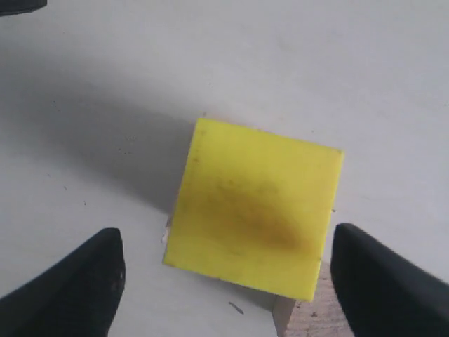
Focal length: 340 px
Q: How far left or right of the fingertips is the bright yellow cube in centimeters?
A: 1.0 centimetres to the right
Q: would 0.8 centimetres of forward travel leave the gripper short of the bright yellow cube
Yes or no?
A: yes
